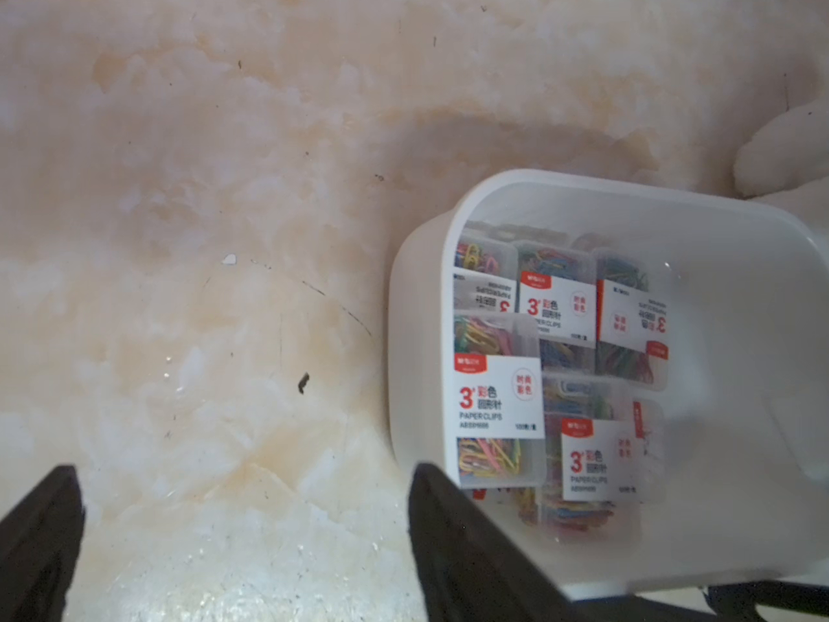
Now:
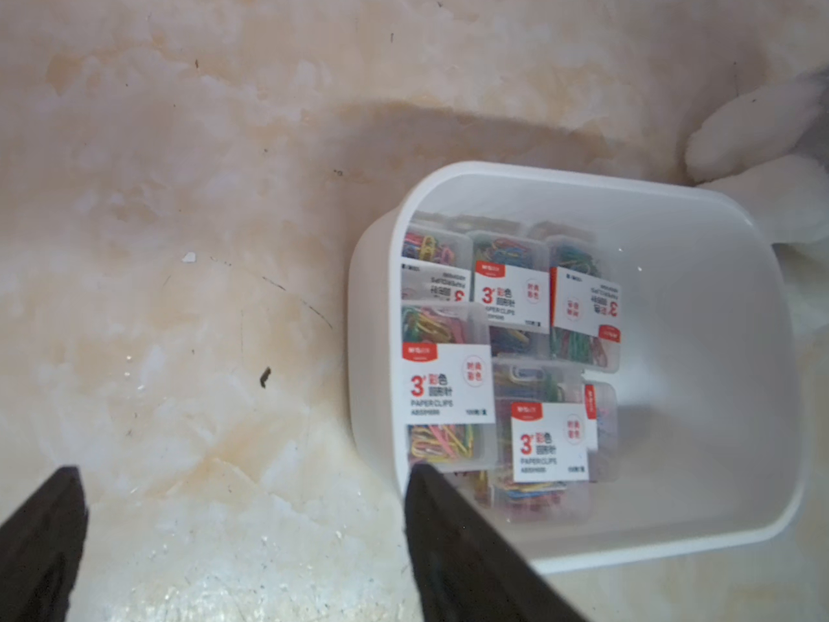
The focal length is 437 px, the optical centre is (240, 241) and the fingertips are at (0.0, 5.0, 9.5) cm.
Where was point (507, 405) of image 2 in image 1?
[556, 421]
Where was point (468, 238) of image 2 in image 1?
[513, 248]
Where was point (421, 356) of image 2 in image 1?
[470, 367]
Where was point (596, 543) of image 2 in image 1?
[650, 568]
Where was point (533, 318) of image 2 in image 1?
[579, 331]
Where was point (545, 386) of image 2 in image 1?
[593, 402]
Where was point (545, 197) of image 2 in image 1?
[593, 207]
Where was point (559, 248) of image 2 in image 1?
[606, 260]
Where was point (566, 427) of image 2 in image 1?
[617, 445]
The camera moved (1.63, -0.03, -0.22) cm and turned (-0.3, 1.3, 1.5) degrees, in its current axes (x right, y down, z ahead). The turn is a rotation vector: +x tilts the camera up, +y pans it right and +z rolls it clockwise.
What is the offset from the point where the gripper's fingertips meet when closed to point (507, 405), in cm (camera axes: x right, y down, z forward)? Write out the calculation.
In image 1: (556, 421)
Lens distortion: small
With the camera's turn undone = (556, 421) rotated by (0.3, -1.3, -1.5) degrees = (545, 407)
Parallax in x = 545 - 507 = 38 px
Pixels from centre = 545 - 240 = 305 px
Depth = (focal length * move right - pixels from centre * move ahead) / parallax = (437 * 1.63 - 305 * (-0.22)) / 38 = (712.31 - (-67.1)) / 38 = 779.41 / 38 = 20.5 cm
Right of the camera: about 12.5 cm
Down from the camera: about 7.2 cm
Offset = (right, down, depth) - fingertips = (12.5, 7.2, 20.5) - (0.0, 5.0, 9.5) = (12.5, 2.2, 11.0) cm
Is that point where the fingertips would close? no
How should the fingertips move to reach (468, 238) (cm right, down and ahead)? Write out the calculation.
In image 1: (513, 248)
Lens distortion: small
With the camera's turn undone = (513, 248) rotated by (0.3, -1.3, -1.5) degrees = (499, 239)
Parallax in x = 499 - 468 = 31 px
Pixels from centre = 499 - 240 = 259 px
Depth = (focal length * move right - pixels from centre * move ahead) / parallax = (437 * 1.63 - 259 * (-0.22)) / 31 = (712.31 - (-56.98)) / 31 = 769.29 / 31 = 24.8 cm
Right of the camera = (x - centre x) * depth / focal length = (468 - 240) * 24.8 / 437 = 12.9 cm
Down from the camera = (y - centre y) * depth / focal length = (238 - 241) * 24.8 / 437 = -0.2 cm
Offset = (right, down, depth) - fingertips = (12.9, -0.2, 24.8) - (0.0, 5.0, 9.5) = (12.9, -5.2, 15.3) cm
Is that point where the fingertips would close? no
